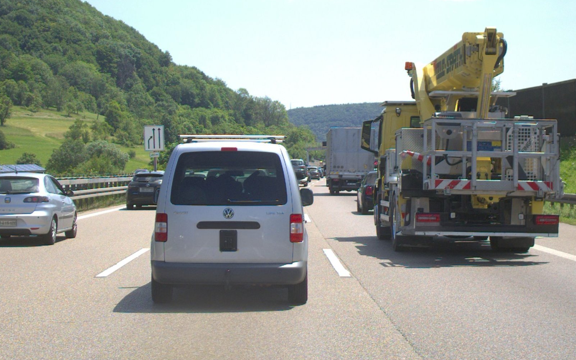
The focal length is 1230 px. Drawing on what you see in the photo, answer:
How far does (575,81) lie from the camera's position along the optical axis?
2419 inches

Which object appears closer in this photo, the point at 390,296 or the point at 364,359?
the point at 364,359

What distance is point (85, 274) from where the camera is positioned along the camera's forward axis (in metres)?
17.3

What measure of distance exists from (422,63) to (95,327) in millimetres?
15921

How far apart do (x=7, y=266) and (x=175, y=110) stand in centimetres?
5887

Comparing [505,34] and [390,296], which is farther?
[505,34]

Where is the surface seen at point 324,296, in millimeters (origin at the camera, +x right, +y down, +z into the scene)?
(429, 1364, 14503)

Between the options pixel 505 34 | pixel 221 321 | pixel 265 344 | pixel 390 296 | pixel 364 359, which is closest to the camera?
pixel 364 359

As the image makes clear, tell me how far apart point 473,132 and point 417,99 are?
523 centimetres

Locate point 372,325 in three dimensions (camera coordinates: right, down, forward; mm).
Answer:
(813, 1400, 11900)

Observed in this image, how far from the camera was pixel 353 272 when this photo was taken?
58.6 feet

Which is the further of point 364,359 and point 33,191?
point 33,191

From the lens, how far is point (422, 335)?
444 inches

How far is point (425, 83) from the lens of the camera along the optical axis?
26.0 meters

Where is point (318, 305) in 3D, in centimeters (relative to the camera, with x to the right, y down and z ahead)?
(34, 138, 1367)

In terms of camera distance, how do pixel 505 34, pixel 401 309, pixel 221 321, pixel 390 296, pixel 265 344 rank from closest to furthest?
1. pixel 265 344
2. pixel 221 321
3. pixel 401 309
4. pixel 390 296
5. pixel 505 34

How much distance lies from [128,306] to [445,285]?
178 inches

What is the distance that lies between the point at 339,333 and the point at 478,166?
35.0 feet

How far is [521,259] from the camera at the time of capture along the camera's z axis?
20.2 meters

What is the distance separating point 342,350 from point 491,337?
5.18 ft

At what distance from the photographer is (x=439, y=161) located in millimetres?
20173

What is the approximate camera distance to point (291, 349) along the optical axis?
34.1ft

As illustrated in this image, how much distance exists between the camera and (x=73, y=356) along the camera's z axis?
389 inches
